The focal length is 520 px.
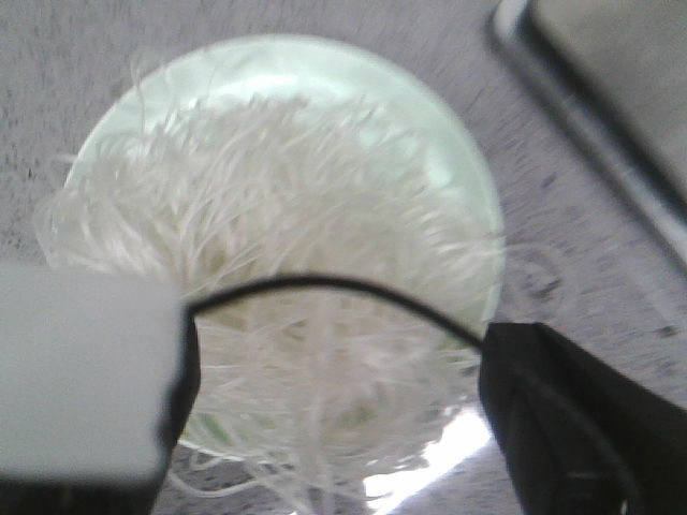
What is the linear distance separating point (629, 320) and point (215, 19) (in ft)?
0.79

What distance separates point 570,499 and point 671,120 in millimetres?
197

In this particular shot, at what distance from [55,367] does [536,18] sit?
9.63 inches

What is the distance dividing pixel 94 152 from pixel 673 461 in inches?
8.79

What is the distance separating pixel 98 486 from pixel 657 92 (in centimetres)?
24.1

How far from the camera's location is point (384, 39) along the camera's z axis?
0.868 feet

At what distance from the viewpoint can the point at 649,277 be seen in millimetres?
237

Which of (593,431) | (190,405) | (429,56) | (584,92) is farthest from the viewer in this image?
(429,56)

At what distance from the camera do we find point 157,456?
0.08 metres

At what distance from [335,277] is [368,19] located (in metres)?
0.13

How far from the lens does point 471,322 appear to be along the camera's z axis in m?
0.22

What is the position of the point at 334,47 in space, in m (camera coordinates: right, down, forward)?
(-0.005, -0.085, 0.241)

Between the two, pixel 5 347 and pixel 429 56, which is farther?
pixel 429 56

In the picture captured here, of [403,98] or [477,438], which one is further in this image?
[403,98]

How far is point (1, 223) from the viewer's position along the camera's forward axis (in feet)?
0.77

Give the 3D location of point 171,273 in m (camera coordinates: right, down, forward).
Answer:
(-0.074, 0.017, 0.227)

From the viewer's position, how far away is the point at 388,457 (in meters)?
0.21

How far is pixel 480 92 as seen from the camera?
259 millimetres

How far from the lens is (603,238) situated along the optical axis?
0.791 feet

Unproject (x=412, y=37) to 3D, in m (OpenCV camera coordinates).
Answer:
(0.034, -0.099, 0.265)

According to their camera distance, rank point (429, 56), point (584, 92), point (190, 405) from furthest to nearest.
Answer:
point (429, 56), point (584, 92), point (190, 405)

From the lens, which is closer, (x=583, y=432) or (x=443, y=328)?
(x=583, y=432)

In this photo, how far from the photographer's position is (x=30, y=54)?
25.8cm
